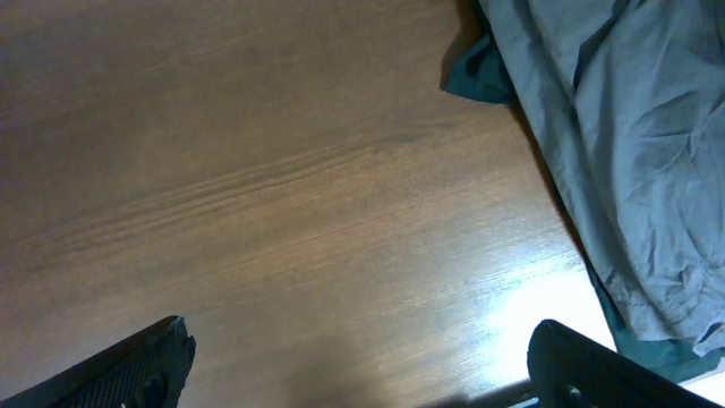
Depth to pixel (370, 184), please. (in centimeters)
43.2cm
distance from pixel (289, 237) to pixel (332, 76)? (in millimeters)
196mm
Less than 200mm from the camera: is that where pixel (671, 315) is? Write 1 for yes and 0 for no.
0
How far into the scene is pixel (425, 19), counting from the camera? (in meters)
0.438m
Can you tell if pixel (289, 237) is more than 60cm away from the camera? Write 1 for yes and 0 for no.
0
